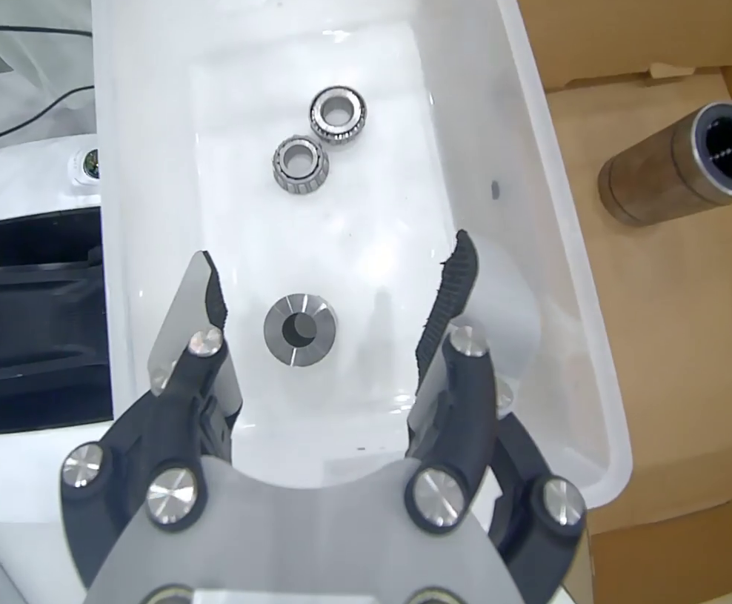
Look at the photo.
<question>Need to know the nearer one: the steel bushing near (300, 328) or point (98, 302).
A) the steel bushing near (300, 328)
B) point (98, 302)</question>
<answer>A</answer>
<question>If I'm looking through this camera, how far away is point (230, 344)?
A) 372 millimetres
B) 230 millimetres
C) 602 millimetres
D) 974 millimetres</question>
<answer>B</answer>
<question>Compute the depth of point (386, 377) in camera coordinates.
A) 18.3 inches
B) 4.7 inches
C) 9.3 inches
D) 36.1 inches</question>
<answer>C</answer>
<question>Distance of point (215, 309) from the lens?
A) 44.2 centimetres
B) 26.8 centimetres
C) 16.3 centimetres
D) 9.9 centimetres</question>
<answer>D</answer>
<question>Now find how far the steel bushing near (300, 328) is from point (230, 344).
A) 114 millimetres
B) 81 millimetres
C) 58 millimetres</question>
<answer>C</answer>
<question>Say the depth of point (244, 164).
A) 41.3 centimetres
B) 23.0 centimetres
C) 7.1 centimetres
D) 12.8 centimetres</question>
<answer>B</answer>
